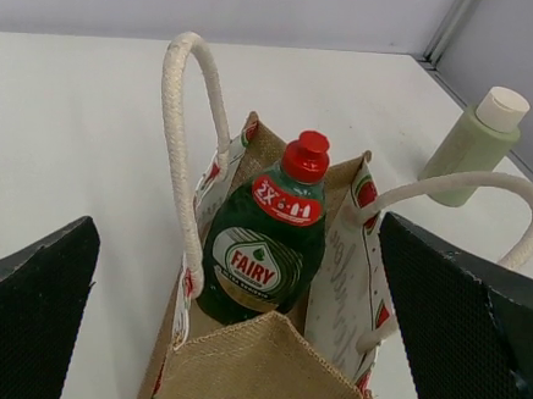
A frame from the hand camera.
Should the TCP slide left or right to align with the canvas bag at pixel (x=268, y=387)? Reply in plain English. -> To line up with the canvas bag at pixel (x=268, y=387), the gripper must shift right.
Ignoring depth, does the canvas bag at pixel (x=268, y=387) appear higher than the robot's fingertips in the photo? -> No.
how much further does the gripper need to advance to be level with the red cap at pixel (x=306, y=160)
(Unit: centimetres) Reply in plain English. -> The fingertips would draw level with the red cap at pixel (x=306, y=160) after a forward move of 12.0 centimetres.
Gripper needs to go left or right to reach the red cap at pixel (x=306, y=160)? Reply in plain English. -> To line up with the red cap at pixel (x=306, y=160), the gripper must shift right.
